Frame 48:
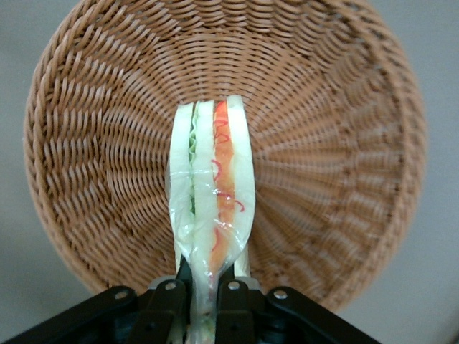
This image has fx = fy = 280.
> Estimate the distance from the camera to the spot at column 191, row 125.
7 inches
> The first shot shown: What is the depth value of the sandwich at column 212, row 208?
6 inches
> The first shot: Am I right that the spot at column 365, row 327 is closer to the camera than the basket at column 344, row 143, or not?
no
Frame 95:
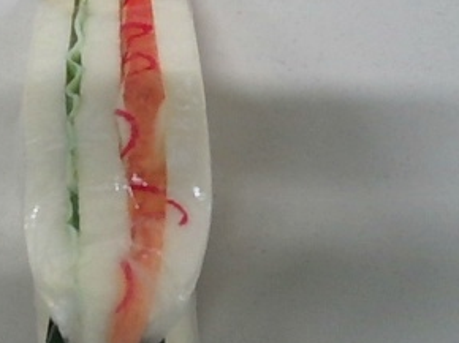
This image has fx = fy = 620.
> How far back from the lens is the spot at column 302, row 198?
9 inches
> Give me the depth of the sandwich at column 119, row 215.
6 inches
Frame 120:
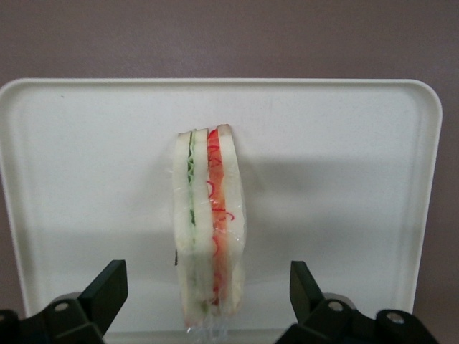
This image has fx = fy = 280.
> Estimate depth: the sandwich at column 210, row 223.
7 inches
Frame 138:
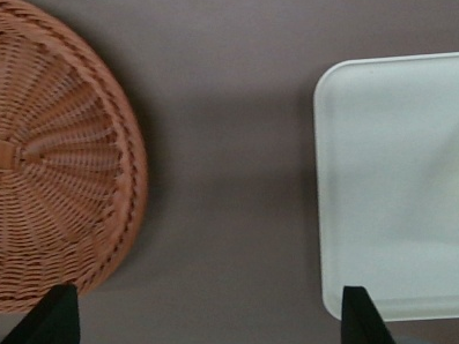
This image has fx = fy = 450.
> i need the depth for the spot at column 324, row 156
16 inches
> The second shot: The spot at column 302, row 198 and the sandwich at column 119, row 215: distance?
4 inches
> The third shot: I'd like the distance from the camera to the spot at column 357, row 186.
10 inches
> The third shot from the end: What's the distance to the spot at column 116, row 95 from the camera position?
6 inches
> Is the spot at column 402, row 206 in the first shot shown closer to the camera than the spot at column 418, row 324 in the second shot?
yes
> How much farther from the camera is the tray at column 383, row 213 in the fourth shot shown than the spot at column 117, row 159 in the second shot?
11 inches
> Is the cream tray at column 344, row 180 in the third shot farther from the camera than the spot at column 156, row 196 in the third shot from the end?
yes
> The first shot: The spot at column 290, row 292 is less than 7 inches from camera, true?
yes
